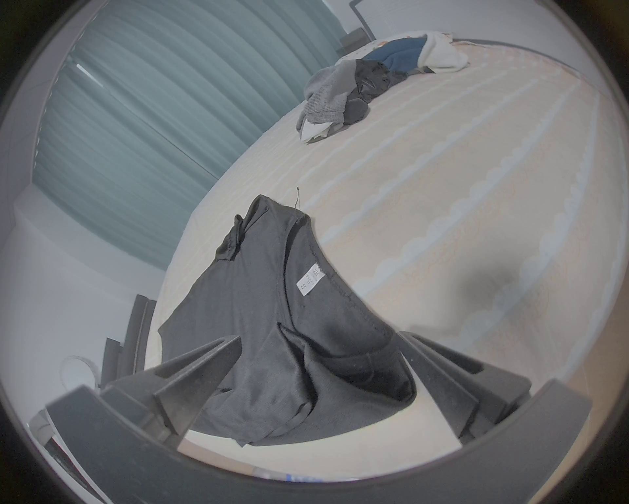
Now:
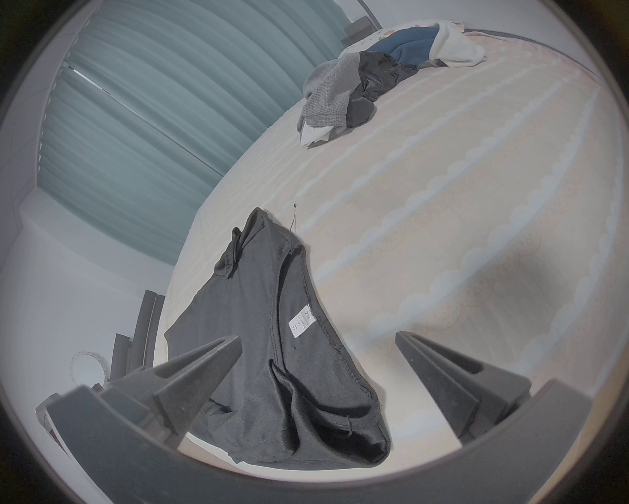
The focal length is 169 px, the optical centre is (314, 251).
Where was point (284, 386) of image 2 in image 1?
[294, 344]
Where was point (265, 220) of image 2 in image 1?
[269, 203]
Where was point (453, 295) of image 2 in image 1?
[446, 234]
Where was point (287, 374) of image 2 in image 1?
[296, 332]
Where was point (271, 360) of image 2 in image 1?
[279, 323]
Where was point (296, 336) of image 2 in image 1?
[304, 294]
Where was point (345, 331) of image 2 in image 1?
[353, 281]
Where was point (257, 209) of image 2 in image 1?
[259, 196]
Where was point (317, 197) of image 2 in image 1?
[319, 179]
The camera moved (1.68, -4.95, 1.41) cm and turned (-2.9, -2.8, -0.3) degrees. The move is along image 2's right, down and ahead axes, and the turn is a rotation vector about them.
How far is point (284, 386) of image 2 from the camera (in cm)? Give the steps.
In image 1: (294, 344)
Lens distortion: too large to triangulate
Depth ≈ 13.5 cm
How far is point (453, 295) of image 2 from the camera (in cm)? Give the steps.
In image 1: (446, 234)
Lens distortion: too large to triangulate
Depth ≈ 9.6 cm
